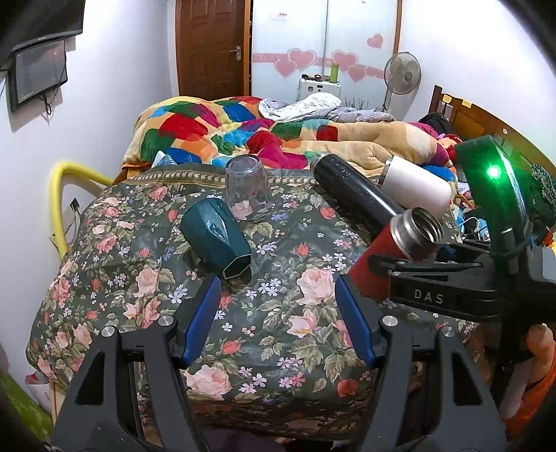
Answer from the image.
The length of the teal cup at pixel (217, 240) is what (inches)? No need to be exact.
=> 4 inches
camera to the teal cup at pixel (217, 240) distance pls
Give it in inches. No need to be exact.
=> 9 inches
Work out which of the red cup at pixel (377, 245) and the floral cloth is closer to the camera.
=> the red cup
